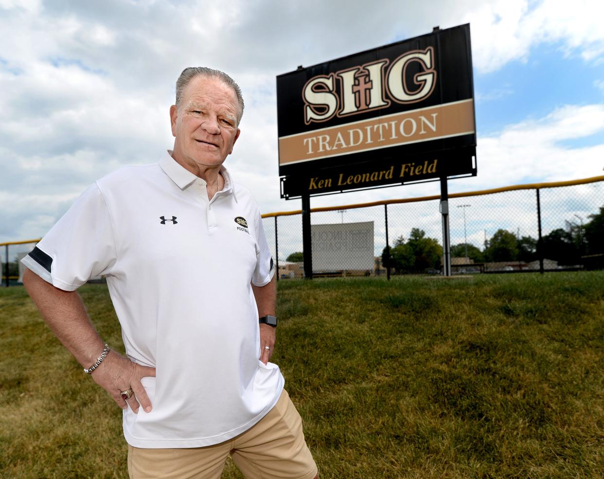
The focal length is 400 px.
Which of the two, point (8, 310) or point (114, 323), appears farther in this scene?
point (8, 310)

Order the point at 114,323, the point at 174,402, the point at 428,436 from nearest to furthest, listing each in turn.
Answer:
the point at 174,402, the point at 428,436, the point at 114,323

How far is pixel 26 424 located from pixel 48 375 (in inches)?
57.3

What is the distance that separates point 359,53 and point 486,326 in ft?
22.7

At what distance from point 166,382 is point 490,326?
4790mm

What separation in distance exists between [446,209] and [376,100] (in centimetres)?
294

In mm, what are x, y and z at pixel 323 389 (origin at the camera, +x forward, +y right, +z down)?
(4477, 238, 1683)

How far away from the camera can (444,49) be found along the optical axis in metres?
8.41

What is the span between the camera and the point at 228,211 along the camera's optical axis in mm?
1732

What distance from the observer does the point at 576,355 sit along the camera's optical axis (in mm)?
4527

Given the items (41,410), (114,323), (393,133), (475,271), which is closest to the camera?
(41,410)

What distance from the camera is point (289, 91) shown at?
10117 millimetres

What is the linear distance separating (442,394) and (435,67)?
23.0 ft

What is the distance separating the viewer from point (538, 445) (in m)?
3.34

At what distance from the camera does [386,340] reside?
5.22 meters

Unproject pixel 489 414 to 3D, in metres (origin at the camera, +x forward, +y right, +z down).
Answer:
(3.75, 1.77, 1.65)

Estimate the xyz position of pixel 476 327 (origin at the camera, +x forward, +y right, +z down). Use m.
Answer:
(5.20, 2.28, 1.14)

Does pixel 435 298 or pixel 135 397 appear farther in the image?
pixel 435 298

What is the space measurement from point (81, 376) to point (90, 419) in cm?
139

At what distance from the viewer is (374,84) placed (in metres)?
9.15

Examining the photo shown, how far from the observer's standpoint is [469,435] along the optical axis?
11.6ft

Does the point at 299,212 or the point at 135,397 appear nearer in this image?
the point at 135,397

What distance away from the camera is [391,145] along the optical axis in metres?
8.91
